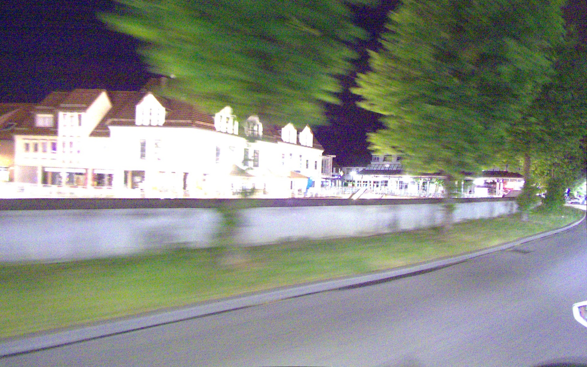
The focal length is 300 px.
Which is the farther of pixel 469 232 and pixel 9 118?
pixel 9 118

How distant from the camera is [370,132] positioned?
1030 cm

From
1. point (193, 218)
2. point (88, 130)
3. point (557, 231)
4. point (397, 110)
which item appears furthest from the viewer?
point (88, 130)

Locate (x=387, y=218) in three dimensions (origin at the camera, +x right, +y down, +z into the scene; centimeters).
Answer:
(300, 102, 983)

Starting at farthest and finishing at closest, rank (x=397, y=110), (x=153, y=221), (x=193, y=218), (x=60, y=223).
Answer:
(x=397, y=110), (x=193, y=218), (x=153, y=221), (x=60, y=223)

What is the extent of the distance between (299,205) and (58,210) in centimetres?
492

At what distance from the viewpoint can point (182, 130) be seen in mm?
30928

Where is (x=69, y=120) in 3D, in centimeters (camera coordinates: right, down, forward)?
(-2456, -685, 3264)

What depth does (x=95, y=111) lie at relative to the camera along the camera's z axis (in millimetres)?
33555

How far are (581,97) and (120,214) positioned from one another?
17552mm

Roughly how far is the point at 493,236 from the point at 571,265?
2.78 m

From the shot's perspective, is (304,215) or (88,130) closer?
(304,215)

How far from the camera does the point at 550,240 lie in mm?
8869

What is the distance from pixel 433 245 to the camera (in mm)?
7391

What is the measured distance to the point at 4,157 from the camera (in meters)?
34.3

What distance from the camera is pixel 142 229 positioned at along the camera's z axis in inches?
229

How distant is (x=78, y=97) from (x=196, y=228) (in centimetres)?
3576

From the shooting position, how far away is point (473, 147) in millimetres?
7225

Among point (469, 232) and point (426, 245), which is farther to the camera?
point (469, 232)

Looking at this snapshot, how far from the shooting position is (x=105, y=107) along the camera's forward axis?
34908mm

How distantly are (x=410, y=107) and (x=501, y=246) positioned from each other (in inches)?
178

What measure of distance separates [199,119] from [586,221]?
1200 inches

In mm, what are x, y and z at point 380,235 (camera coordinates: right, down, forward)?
(2331, 1316, 8301)
